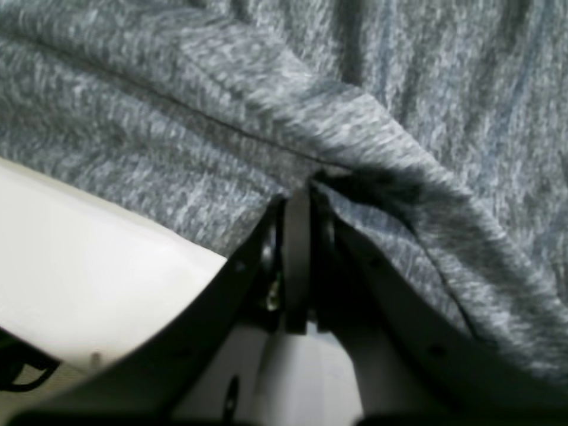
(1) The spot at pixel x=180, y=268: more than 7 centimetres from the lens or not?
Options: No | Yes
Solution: Yes
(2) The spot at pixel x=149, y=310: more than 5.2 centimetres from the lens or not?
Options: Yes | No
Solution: Yes
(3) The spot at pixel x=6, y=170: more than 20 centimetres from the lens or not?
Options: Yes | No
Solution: No
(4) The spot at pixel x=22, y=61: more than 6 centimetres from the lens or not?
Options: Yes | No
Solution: Yes
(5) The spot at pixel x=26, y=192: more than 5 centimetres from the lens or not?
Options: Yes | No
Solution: Yes
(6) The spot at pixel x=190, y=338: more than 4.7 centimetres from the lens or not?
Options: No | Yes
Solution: Yes
